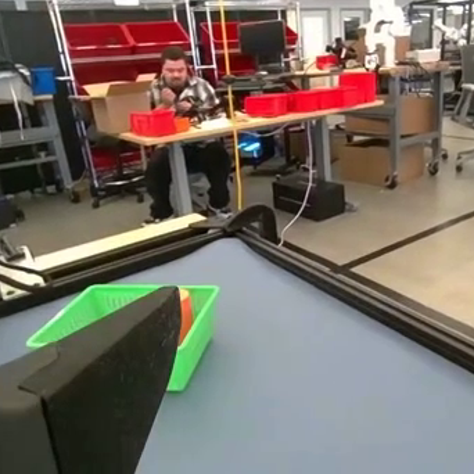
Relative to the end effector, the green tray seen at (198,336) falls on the left.
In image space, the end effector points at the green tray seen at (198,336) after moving down.
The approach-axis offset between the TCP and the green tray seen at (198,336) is 10.4 in.
